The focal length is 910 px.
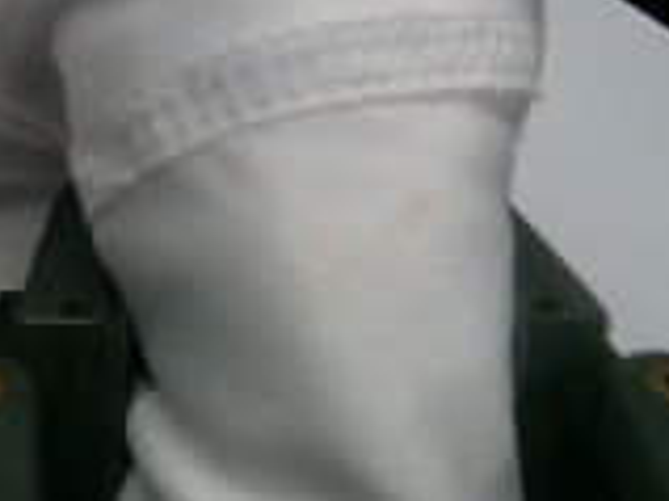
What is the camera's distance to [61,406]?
0.07m

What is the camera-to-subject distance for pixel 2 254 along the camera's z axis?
0.350 feet

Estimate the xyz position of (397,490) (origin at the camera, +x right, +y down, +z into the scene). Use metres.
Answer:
(0.004, 0.018, 0.071)

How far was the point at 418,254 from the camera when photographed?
0.07 metres

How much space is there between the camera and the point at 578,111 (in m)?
0.45

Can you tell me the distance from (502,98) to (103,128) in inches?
1.28

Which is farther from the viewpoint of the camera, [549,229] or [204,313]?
[549,229]

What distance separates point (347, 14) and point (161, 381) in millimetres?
34

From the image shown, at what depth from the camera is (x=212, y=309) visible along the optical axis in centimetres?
7.2

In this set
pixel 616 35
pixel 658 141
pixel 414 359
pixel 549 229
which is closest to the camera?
pixel 414 359

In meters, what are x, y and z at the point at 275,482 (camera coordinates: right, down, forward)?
(-0.005, 0.018, 0.073)

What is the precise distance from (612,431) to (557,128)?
1.221 feet

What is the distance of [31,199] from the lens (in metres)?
0.10

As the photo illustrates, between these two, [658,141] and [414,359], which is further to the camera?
[658,141]

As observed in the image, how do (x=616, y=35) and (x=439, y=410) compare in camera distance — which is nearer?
(x=439, y=410)

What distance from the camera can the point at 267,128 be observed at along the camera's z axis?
69mm

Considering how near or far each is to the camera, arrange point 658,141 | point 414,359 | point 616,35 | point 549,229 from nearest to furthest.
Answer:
point 414,359, point 549,229, point 658,141, point 616,35

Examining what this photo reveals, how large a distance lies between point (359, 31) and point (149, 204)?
0.070 ft

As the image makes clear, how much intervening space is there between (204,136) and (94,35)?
1.4 cm

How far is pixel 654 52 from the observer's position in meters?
0.51

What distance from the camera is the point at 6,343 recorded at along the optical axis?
7.6cm

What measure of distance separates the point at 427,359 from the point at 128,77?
0.03 m

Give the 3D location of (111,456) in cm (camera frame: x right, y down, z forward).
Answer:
(-1.9, 1.7, 7.6)
